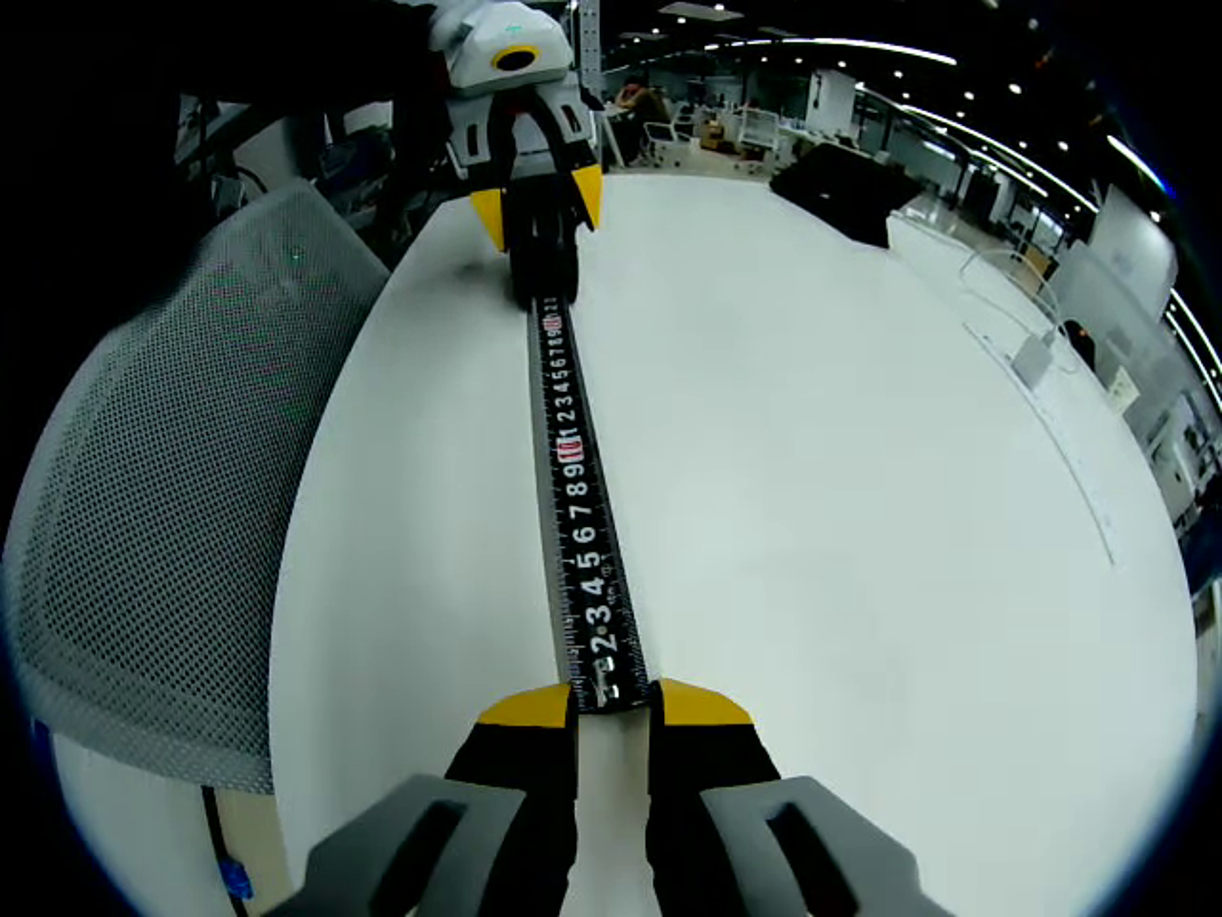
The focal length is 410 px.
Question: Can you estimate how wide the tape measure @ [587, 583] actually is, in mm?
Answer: 28

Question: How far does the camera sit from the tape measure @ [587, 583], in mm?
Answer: 138

